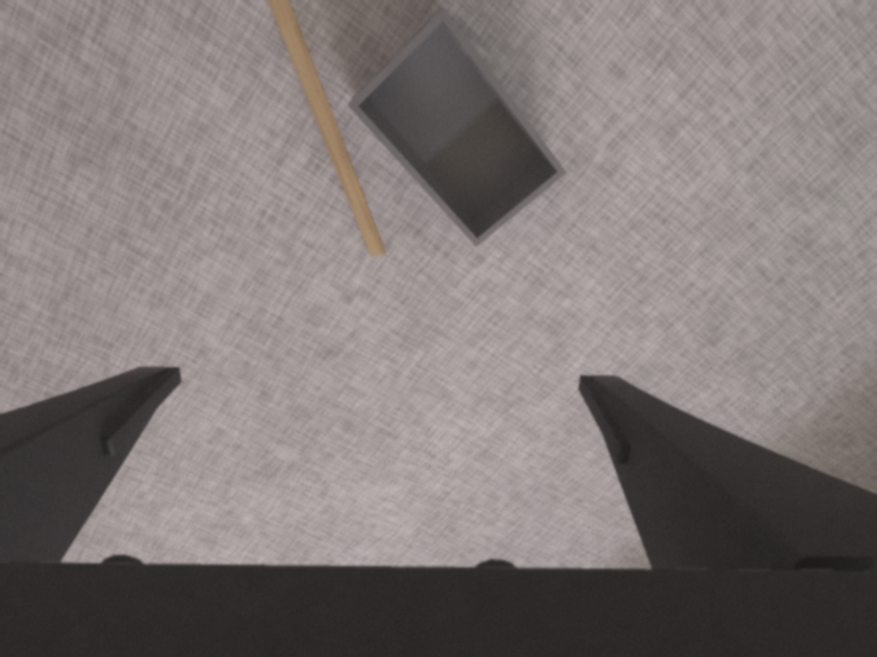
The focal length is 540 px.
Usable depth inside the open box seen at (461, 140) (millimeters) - 32 millimetres
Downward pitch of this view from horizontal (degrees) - 60°
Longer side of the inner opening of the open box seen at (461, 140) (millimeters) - 80 millimetres
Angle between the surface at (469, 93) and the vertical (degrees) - 90°
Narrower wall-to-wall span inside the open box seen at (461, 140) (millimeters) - 48 millimetres
